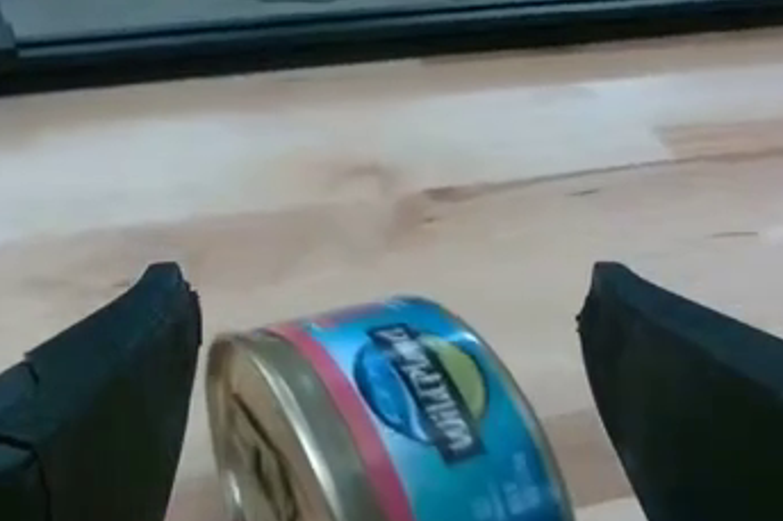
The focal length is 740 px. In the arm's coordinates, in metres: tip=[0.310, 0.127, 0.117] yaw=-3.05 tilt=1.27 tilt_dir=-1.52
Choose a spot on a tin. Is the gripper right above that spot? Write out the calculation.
Tin: at (392, 444)
Going straight down, the gripper lands at: (357, 415)
Error right in the picture ~ 0.006 m
Error up in the picture ~ -0.006 m
Picture right, in the arm's axes = (cos(yaw), sin(yaw)) = (cos(-3.05), sin(-3.05)) = (-0.996, -0.091)
Picture up, in the arm's axes = (-sin(yaw), cos(yaw)) = (0.091, -0.996)
Move = error right * picture right + error up * picture up = 0.006 * (-0.996, -0.091) + (-0.006) * (0.091, -0.996) = (-0.007, 0.005) m
Goal = tip + move = (0.310, 0.127) + (-0.007, 0.005) = (0.303, 0.132) m
Length of the move = sqrt((-0.007)**2 + 0.005**2) = 0.009 m
Lined up (within 0.02 m)? 0.009 < 0.02, so yes
